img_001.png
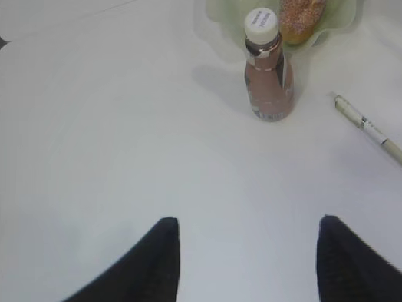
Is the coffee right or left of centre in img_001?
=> right
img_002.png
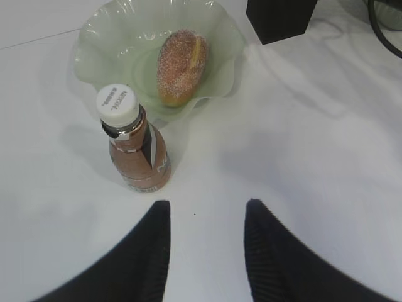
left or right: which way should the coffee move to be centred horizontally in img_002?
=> right
